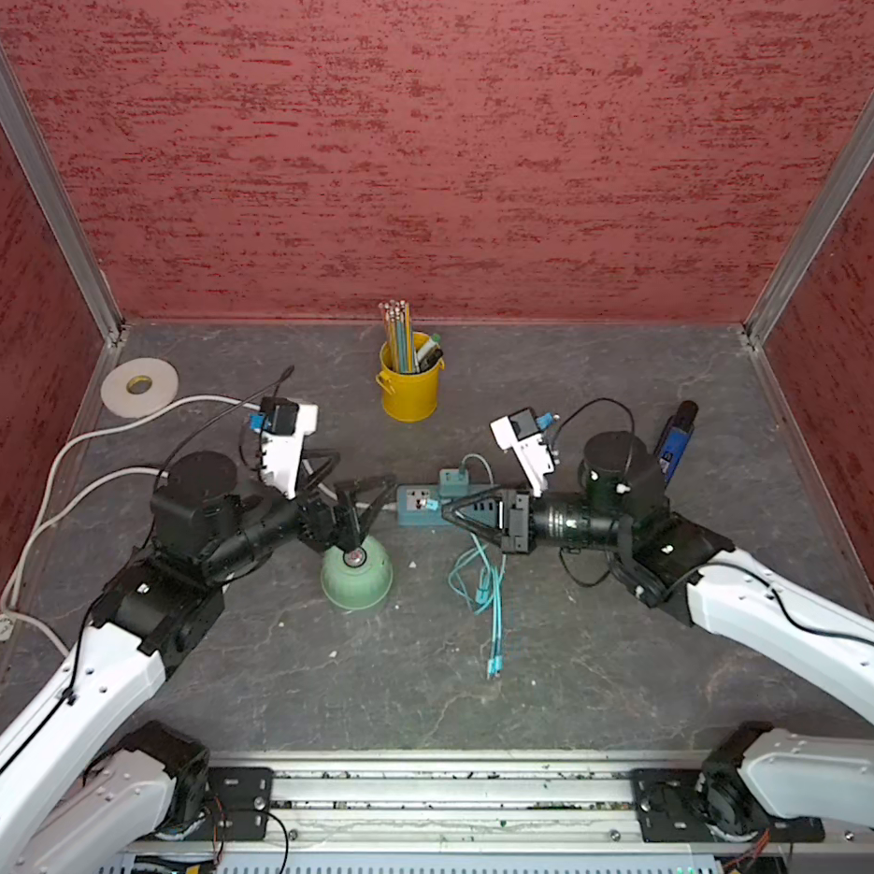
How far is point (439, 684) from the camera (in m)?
0.845
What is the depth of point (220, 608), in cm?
58.3
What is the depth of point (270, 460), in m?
0.632
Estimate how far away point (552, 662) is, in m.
0.861
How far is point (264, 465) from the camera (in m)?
0.632
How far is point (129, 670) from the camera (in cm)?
50.2
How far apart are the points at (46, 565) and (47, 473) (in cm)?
16.6
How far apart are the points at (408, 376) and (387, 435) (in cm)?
11.3
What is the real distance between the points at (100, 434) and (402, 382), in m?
0.483
